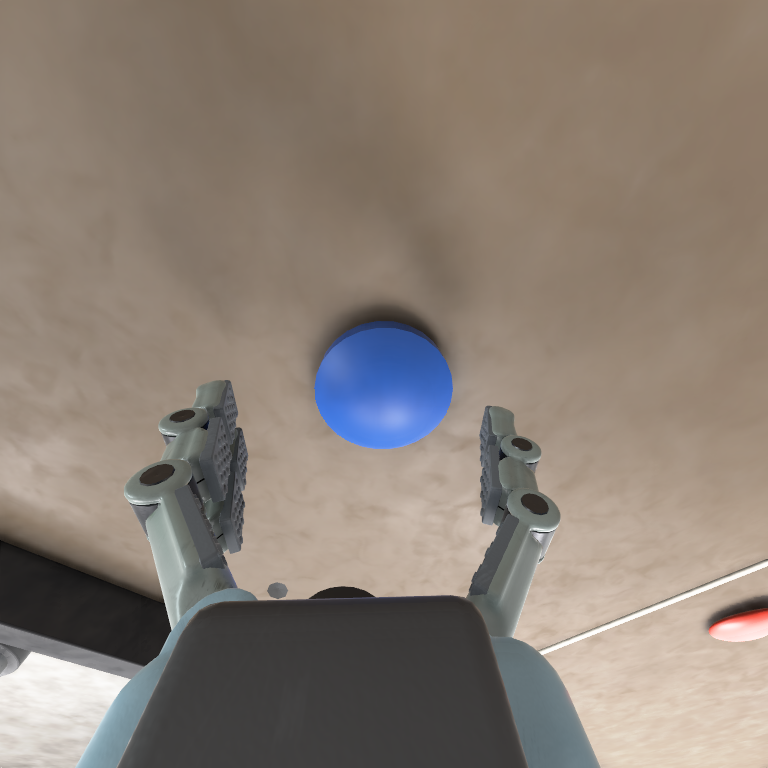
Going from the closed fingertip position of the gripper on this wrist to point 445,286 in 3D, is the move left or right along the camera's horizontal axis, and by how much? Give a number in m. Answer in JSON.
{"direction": "right", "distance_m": 0.047}

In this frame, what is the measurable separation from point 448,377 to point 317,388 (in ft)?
0.272

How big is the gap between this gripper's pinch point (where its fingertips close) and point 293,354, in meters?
0.077

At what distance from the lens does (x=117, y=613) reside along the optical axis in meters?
0.286

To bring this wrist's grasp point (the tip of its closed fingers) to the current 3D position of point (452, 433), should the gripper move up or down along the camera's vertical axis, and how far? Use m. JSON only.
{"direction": "down", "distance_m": 0.020}

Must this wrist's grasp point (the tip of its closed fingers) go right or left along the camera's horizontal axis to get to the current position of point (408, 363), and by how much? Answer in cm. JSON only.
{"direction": "right", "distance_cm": 2.4}

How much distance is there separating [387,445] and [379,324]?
3.05 inches

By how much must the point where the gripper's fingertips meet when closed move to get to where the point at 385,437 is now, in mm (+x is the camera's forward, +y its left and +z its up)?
(38, -11, -16)

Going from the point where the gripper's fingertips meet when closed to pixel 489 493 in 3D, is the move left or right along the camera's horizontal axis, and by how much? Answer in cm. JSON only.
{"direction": "right", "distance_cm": 4.5}

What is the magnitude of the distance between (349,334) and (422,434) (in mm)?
81

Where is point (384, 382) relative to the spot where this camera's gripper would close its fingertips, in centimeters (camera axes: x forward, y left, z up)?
(2.0, -1.0, 1.9)

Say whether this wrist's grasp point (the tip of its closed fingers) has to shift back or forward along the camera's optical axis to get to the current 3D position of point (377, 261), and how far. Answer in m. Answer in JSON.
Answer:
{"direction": "forward", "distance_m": 0.022}

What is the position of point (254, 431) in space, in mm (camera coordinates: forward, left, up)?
(217, 97, -36)

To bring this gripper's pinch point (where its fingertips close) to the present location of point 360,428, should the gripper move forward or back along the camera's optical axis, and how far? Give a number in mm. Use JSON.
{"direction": "forward", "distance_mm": 34}

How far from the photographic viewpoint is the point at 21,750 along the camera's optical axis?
2.717m

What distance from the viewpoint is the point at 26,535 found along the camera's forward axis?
0.261 m

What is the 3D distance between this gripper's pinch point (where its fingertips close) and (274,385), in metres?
0.088

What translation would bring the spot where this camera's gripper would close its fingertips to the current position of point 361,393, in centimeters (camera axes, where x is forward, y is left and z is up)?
(2.2, 0.3, 1.3)

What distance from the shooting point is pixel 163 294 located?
171mm

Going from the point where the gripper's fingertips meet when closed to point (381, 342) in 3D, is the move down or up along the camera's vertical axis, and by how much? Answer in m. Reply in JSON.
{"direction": "up", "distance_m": 0.042}
